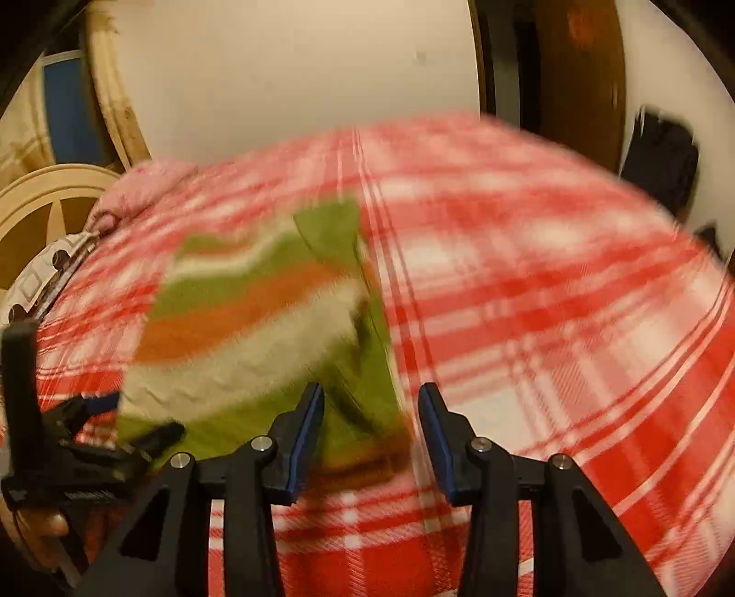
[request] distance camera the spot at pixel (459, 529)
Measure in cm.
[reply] 9.9 cm, roughly.
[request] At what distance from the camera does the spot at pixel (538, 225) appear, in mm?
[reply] About 270 mm from the camera.
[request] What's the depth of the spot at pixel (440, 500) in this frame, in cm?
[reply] 11.1 cm, roughly.
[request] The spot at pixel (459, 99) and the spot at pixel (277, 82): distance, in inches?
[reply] About 39.4 in.
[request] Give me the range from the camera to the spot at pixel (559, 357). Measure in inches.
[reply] Its depth is about 6.1 in.
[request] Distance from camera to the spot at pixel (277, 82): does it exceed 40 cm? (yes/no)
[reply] yes
